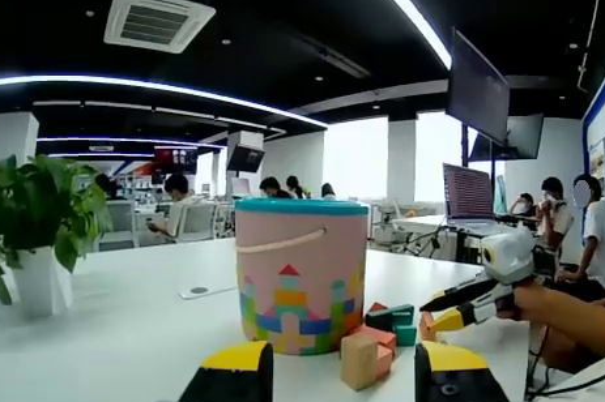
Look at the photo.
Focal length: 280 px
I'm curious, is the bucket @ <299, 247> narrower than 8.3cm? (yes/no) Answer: No.
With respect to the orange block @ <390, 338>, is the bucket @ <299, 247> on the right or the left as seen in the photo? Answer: Left.
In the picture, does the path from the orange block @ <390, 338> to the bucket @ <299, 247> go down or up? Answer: Up.
